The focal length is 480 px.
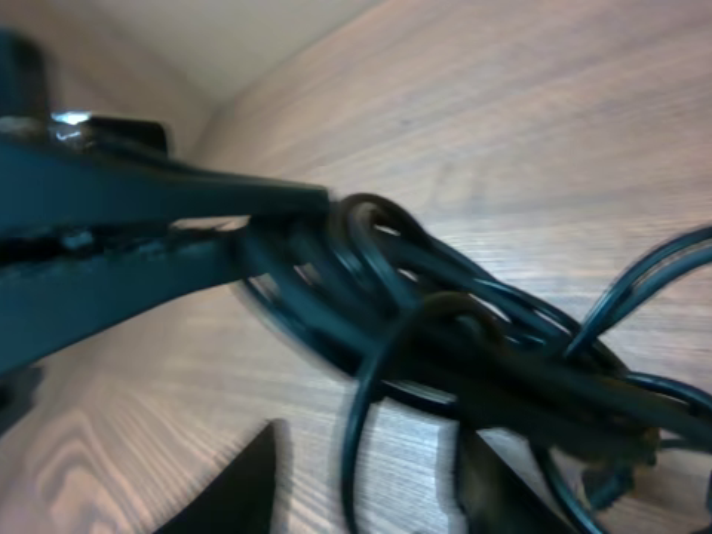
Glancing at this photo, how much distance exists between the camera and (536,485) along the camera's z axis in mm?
192

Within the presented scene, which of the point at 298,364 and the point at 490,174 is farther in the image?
the point at 298,364

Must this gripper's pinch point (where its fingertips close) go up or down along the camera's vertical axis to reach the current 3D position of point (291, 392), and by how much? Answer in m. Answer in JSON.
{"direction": "down", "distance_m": 0.051}

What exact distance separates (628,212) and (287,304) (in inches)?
7.82

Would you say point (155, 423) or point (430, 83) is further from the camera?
point (155, 423)

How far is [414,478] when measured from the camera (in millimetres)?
233

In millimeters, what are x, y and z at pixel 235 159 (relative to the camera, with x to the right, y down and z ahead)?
(-165, -147, 663)

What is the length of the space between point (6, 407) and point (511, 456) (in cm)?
18.1

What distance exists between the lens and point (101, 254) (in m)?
0.090

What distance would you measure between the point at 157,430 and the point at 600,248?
0.397 m

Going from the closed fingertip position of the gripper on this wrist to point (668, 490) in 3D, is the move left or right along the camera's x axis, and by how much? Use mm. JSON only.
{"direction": "right", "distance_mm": 105}

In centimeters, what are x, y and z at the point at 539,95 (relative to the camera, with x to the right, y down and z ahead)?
(11.7, -10.9, 30.2)

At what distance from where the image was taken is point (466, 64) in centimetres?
37.6

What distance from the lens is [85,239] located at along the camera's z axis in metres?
0.091

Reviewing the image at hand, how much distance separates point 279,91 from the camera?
668 mm

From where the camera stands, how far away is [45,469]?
0.595 m

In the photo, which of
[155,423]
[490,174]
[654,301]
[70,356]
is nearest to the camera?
[654,301]

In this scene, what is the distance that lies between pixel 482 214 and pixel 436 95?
0.481ft

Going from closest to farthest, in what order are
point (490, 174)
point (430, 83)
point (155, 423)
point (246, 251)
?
point (246, 251) → point (490, 174) → point (430, 83) → point (155, 423)

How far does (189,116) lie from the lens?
33.12 inches

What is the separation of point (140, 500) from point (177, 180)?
0.403m

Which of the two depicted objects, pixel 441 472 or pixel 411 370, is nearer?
pixel 411 370

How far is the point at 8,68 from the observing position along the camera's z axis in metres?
0.116

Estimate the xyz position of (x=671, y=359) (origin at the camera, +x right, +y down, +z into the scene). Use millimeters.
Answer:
(121, 36, 179)

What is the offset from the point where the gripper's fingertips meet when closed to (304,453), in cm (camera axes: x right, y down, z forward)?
(-3.4, 7.9, 20.0)

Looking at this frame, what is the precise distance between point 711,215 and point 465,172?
0.490 ft

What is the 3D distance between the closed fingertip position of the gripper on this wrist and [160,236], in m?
0.058
